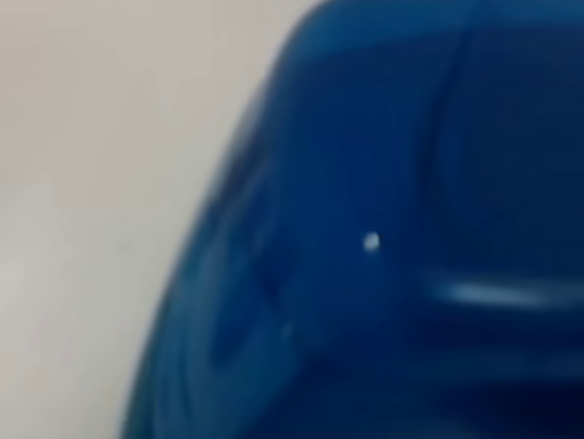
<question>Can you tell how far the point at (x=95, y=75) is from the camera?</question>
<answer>343mm.</answer>
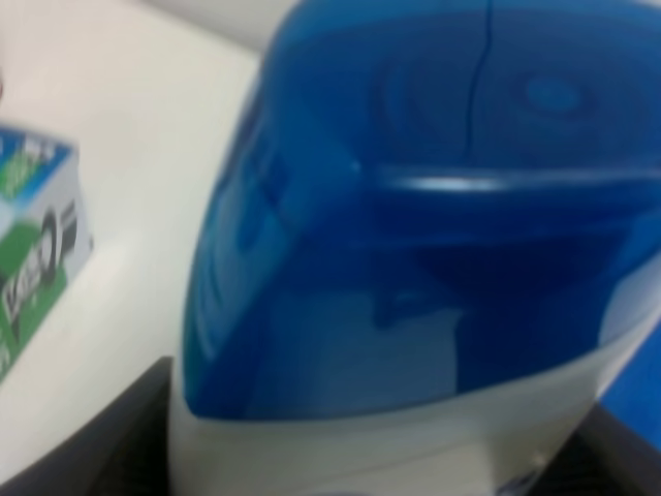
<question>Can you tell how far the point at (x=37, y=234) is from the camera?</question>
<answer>223mm.</answer>
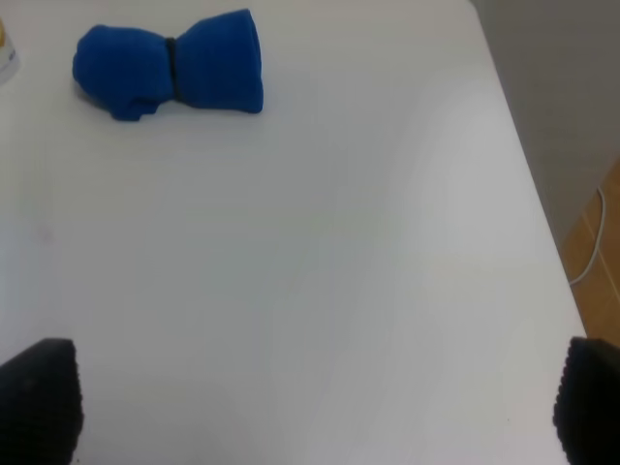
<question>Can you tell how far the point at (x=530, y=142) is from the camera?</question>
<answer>899mm.</answer>
